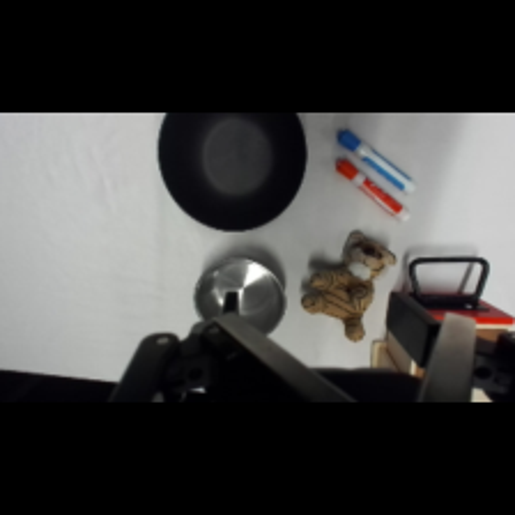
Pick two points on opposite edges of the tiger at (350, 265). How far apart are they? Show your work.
Real span: about 12.6 cm
Edges: (329, 316), (363, 236)
Span in the image = sqrt((363 - 329)^2 + (316 - 236)^2) = 87 px
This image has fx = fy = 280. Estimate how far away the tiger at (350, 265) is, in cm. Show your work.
Depth = focal length * real span / span in the image = 280 * 12.6 / 87 = 40.6 cm
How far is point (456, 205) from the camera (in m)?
0.385
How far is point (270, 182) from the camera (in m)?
0.386
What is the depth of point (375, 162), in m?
0.362
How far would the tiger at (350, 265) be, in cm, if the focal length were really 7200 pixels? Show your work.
Depth = focal length * real span / span in the image = 7200 * 12.6 / 87 = 1042.8 cm
